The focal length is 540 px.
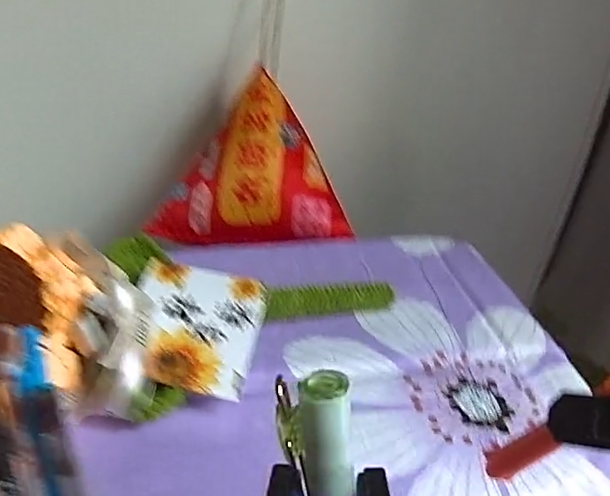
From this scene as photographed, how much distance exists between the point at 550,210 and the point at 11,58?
2.760 feet

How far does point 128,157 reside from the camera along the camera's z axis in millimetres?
624

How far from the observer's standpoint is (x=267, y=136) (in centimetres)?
54.6

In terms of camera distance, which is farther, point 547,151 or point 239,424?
point 547,151

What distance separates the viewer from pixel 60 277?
34.9 cm

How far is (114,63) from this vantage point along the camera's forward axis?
56.1 cm

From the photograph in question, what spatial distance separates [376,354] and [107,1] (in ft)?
1.516

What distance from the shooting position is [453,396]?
363 mm

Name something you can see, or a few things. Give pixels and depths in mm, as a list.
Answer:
- pen cup (15,477): 181 mm
- purple desk (176,477): 284 mm
- pale green pen (334,477): 103 mm

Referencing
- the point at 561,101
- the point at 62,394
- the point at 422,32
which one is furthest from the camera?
the point at 561,101

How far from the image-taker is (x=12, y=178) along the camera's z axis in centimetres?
58.7

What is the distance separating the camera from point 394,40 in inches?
25.28

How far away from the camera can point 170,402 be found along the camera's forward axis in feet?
1.016

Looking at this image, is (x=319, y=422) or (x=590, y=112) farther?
(x=590, y=112)

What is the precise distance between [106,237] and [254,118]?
26.2 centimetres

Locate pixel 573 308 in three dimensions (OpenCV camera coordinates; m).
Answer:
(0.512, 0.101, 0.939)

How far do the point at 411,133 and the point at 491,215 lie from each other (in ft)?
0.724

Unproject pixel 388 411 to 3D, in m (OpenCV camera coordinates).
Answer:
(0.056, 0.108, 0.345)
